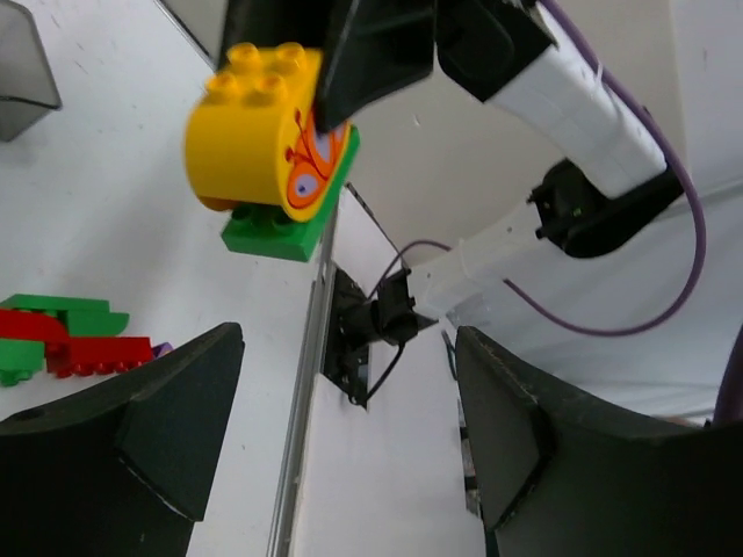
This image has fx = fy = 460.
Looking at this frame, how far are the fingertips from the green lego brick at pixel [84, 324]? Measure in centimeters. Leave out the unit.
26.3
